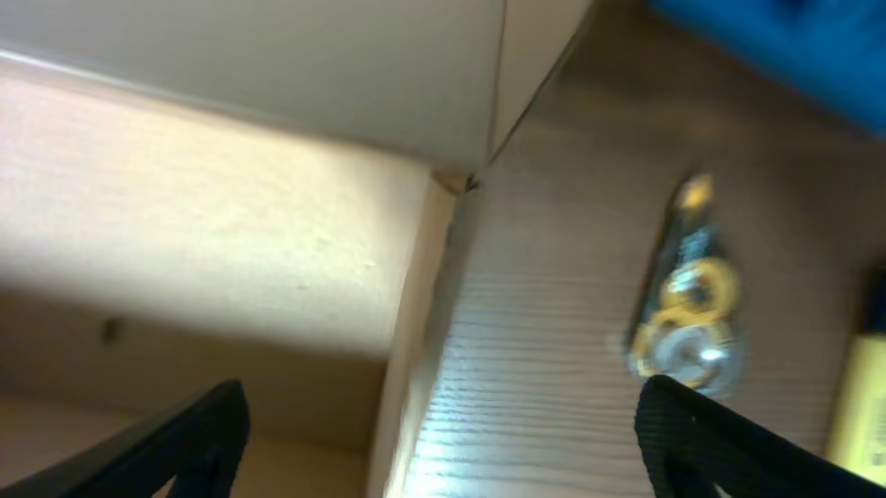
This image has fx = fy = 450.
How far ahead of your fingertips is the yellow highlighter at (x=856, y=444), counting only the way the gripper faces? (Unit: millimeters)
Approximately 83 mm.

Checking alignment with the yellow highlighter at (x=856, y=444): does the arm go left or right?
Hmm, right.

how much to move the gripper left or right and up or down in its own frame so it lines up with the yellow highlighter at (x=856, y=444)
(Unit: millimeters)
It's 196 mm to the right and 101 mm down.

